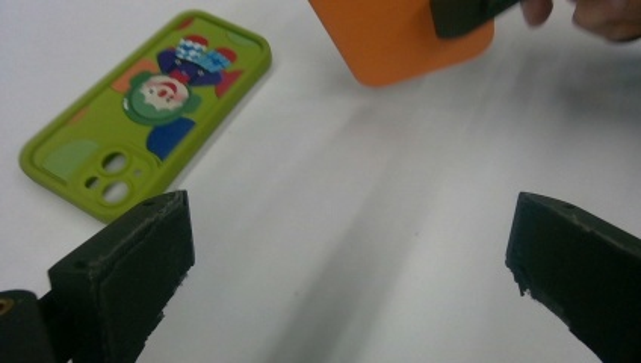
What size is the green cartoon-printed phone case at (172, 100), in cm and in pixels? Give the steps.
Physical size ≈ 15.0 cm
Opposite edges: (61, 195), (252, 33)
Size in pixels = √((252 - 61)² + (195 - 33)²) = 250 px
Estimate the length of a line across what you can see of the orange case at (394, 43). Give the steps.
Physical size ≈ 8.1 cm
Opposite edges: (334, 43), (490, 43)
Size in pixels = 490 - 334 = 156 px
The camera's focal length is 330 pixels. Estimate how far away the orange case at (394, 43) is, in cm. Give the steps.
Distance from the camera = focal length × physical size / size in pixels = 330 × 8.1 / 156 = 17.1 cm
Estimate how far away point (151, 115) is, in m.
0.192
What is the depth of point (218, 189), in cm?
18.6
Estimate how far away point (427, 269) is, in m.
0.176
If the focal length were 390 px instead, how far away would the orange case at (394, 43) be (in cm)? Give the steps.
Distance from the camera = focal length × physical size / size in pixels = 390 × 8.1 / 156 = 20.2 cm
